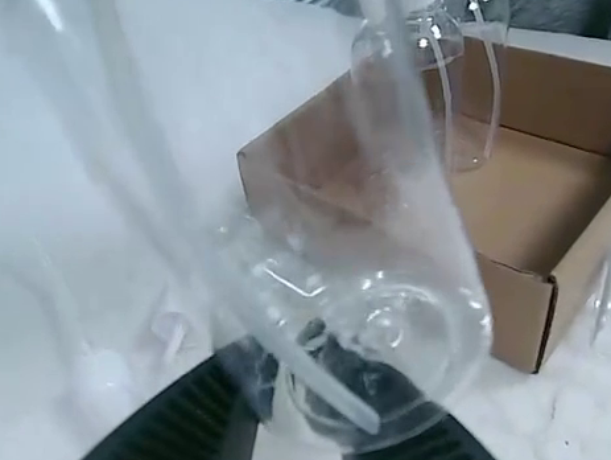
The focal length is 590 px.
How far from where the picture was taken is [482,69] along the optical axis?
0.300m

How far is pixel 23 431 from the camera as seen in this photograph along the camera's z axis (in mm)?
248

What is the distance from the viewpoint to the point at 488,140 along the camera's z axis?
327 millimetres

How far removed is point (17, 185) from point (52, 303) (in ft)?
0.376

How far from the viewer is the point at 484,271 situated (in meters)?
0.208

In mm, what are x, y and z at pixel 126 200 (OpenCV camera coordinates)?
(-105, -17, 355)

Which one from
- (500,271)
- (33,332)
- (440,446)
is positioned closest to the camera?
(440,446)

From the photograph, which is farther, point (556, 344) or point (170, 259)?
point (170, 259)

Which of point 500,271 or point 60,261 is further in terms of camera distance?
point 60,261

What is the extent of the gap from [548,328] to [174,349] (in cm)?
15.8

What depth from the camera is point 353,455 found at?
0.096m

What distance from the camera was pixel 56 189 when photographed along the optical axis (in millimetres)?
371

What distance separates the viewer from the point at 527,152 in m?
0.332

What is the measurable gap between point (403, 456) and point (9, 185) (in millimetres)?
356

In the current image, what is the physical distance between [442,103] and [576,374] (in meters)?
0.135

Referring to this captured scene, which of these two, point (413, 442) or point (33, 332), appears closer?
point (413, 442)

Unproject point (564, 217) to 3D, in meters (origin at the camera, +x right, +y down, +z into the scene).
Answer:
(0.128, -0.006, 0.291)

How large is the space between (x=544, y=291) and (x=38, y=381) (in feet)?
0.702

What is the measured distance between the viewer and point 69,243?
1.091ft

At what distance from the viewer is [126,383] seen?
10.16 inches

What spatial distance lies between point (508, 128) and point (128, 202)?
0.228 metres

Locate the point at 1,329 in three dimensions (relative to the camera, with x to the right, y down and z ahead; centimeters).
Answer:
(-14.6, 4.8, 29.2)

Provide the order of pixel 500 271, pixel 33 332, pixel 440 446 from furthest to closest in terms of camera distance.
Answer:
pixel 33 332 → pixel 500 271 → pixel 440 446
